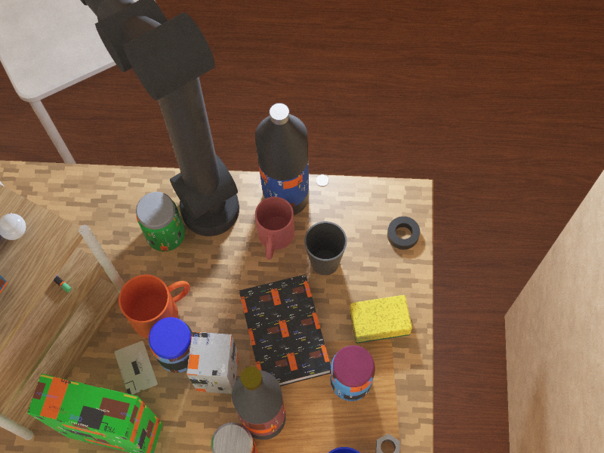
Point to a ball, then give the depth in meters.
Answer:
(12, 226), 1.248 meters

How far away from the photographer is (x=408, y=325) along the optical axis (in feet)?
4.853

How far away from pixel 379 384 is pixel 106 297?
1.683ft

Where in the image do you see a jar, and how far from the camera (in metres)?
(171, 343), 1.410 metres

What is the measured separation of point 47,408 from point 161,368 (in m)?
0.278

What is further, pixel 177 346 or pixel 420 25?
pixel 420 25

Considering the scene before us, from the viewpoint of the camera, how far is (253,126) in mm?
2679

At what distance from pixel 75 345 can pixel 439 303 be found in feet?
4.025

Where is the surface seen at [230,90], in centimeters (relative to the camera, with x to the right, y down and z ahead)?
(-23.0, -43.6, 273.2)

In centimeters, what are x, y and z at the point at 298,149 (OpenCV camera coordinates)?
(-0.6, -12.6, 139.6)

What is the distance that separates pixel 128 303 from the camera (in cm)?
150.0

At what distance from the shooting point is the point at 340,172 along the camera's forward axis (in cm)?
260.9

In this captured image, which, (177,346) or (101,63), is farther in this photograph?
(101,63)

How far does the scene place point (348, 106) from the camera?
270.2cm

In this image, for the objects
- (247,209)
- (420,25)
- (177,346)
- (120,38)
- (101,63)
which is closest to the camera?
(120,38)

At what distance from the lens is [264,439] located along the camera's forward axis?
4.740ft

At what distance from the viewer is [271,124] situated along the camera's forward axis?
4.466 ft

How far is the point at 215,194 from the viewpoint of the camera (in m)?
1.489

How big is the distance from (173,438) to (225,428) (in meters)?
0.159
